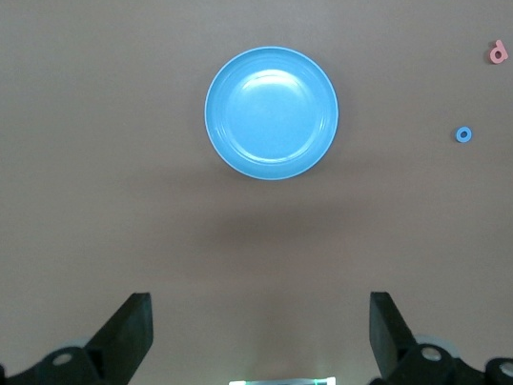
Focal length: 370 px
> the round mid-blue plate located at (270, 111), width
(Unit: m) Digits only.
0.196
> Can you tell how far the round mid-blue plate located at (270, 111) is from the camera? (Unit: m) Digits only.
0.564
